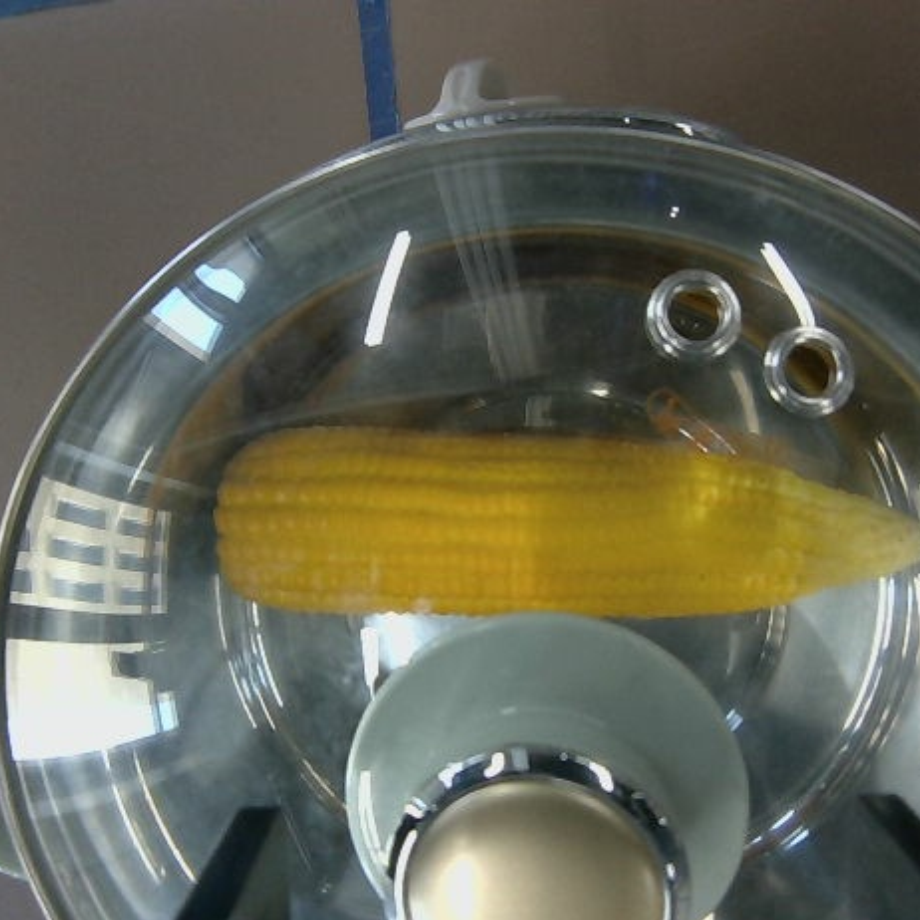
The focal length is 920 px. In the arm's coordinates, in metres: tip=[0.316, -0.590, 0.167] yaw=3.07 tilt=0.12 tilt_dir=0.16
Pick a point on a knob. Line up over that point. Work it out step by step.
Knob: at (538, 877)
Going straight down, the gripper lands at: (562, 817)
Gap right in the image ≈ -0.001 m
Gap up in the image ≈ 0.007 m, ignoring height (the point only appears below the landing spot because of the viewpoint)
Image right, in the arm's axes = (cos(yaw), sin(yaw)) = (cos(3.07), sin(3.07)) = (-0.997, 0.072)
Image up, in the arm's axes = (-sin(yaw), cos(yaw)) = (-0.072, -0.997)
Move = gap right × image right + gap up × image up = -0.001 × (-0.997, 0.072) + 0.007 × (-0.072, -0.997) = (0.000, -0.007) m
Target = tip + move = (0.316, -0.590) + (0.000, -0.007) = (0.316, -0.597) m
Length of the move = √(0.000² + (-0.007)²) = 0.007 m
Lined up already (within 0.02 m)? 0.007 < 0.02, so yes
